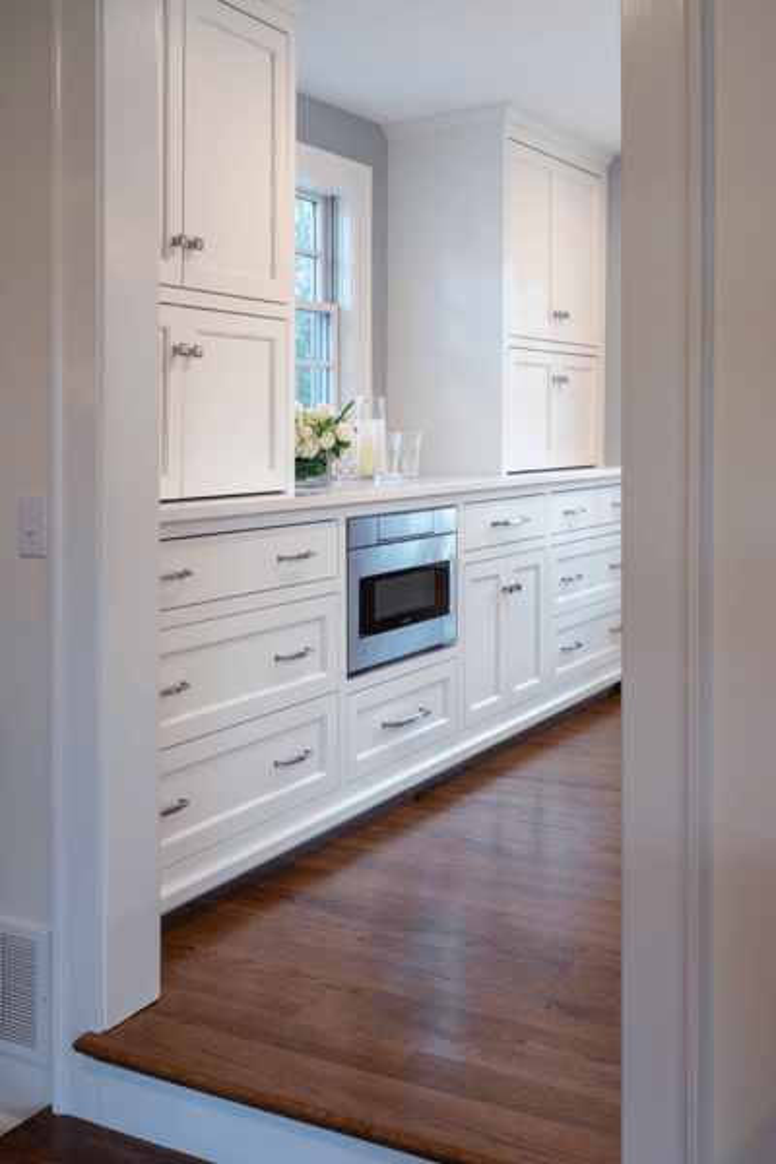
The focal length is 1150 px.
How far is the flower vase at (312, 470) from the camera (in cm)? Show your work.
Edge pixels: (322, 451), (322, 493)
Actual size ≈ 13.4 cm
Size in the image = 493 − 451 = 42 px
Depth = focal length × actual size ÷ size in the image = 1150 × 13.4 ÷ 42 = 366.9 cm
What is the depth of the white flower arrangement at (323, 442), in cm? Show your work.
Edge pixels: (321, 403), (321, 477)
Actual size ≈ 23.2 cm
Size in the image = 477 − 403 = 74 px
Depth = focal length × actual size ÷ size in the image = 1150 × 23.2 ÷ 74 = 360.5 cm
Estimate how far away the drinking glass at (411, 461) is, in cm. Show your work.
Edge pixels: (410, 431), (407, 484)
Actual size ≈ 18.0 cm
Size in the image = √((410 − 407)² + (484 − 431)²) = 53 px
Depth = focal length × actual size ÷ size in the image = 1150 × 18.0 ÷ 53 = 390.6 cm
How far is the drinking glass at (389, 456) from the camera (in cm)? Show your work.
Edge pixels: (388, 432), (386, 486)
Actual size ≈ 18.0 cm
Size in the image = √((388 − 386)² + (486 − 432)²) = 54 px
Depth = focal length × actual size ÷ size in the image = 1150 × 18.0 ÷ 54 = 383.3 cm
